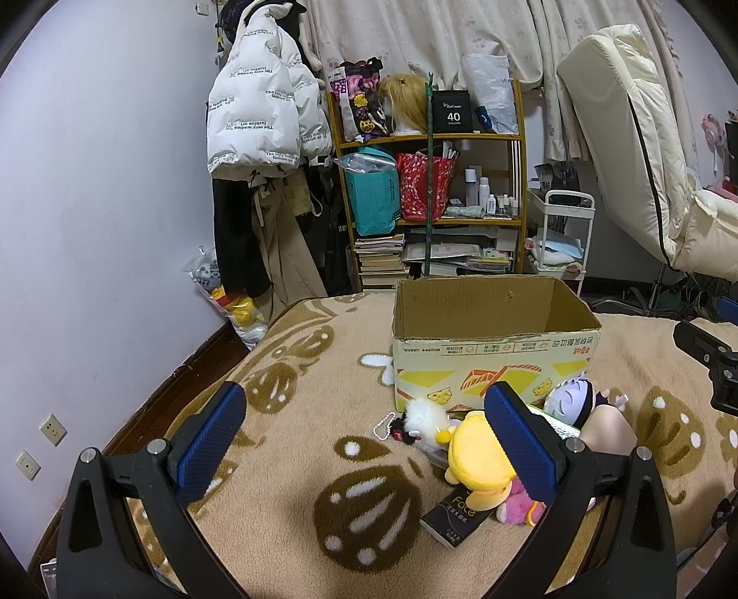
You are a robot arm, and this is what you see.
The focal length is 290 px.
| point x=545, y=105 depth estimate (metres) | 0.874 |
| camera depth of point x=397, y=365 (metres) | 0.293 |
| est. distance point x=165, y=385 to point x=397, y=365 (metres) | 1.124 |
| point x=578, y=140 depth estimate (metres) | 0.798 |
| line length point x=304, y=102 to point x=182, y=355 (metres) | 1.113 |
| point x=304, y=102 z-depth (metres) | 0.771 |
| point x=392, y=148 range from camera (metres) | 0.992 |
